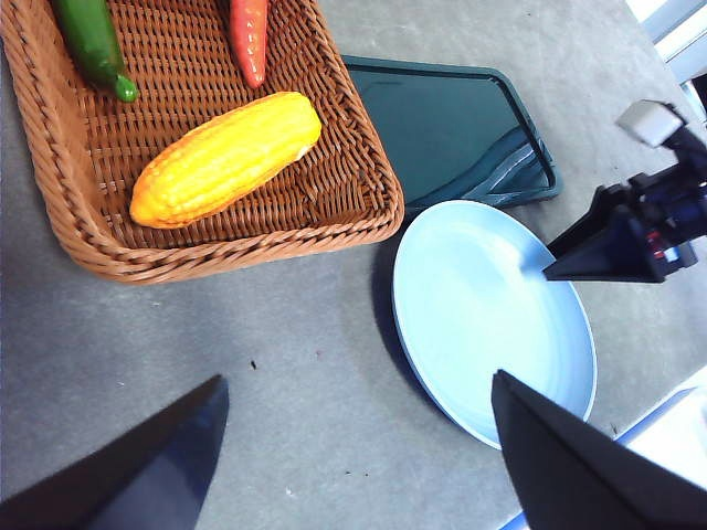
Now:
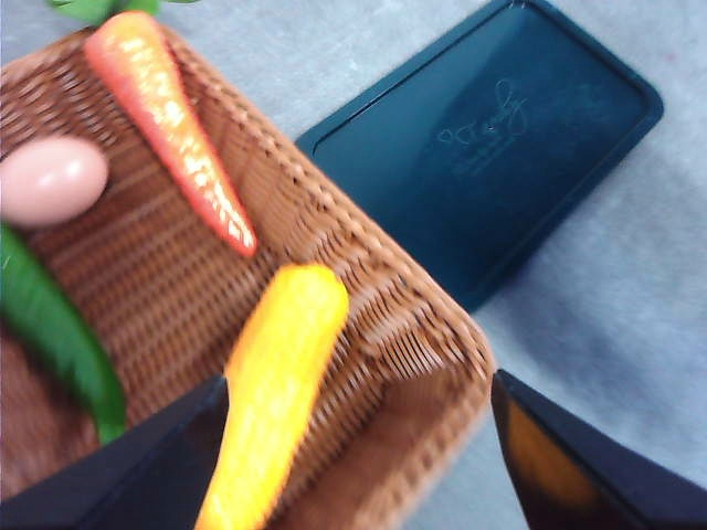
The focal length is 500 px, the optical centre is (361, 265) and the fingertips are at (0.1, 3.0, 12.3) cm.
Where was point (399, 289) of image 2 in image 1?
[357, 146]
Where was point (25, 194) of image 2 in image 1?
out of view
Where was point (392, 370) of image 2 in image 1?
[320, 213]
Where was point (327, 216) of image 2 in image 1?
[330, 79]
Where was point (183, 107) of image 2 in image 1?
out of view
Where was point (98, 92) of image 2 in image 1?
out of view
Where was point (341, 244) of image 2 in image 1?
[331, 103]
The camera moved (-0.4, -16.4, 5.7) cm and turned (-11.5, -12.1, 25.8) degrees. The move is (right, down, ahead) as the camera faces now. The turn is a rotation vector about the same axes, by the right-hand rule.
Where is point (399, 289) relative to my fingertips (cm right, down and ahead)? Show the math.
Same point in image 1: (357, 146)
Lens distortion: small
Without the rotation = (357, 146) rotated by (11.5, 12.1, -25.8) degrees = (384, 25)
Disparity in y = 25 - 289 = -264 px
Pixels from centre = 25 - 265 = -240 px
Depth = (focal length * move down - pixels from centre * move ahead) / disparity = (500 * (-16.4) - (-240) * 5.7) / (-264) = (-8200 - (-1368)) / (-264) = -6832 / (-264) = 25.9 cm
Right of the camera = (x - centre x) * depth / focal length = (399 - 361) * 25.9 / 500 = 2.0 cm
Down from the camera = (y - centre y) * depth / focal length = (289 - 265) * 25.9 / 500 = 1.2 cm
From the fingertips = (right, down, depth) - fingertips = (2.0, 1.2, 25.9) - (0.1, 3.0, 12.3) = (1.9, -1.8, 13.6) cm
If I closed now, would that point be between the fingertips? no
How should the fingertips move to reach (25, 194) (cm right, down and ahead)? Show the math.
Same point in image 1: out of view, so can't triangulate
Depth by eye ≈ 26.3 cm
Right of the camera ≈ -17.5 cm
Down from the camera ≈ -3.7 cm
From the fingertips = (right, down, depth) - fingertips = (-17.5, -3.7, 26.3) - (0.1, 3.0, 12.3) = (-17.6, -6.7, 14.0) cm
If I closed now, would that point be between the fingertips? no
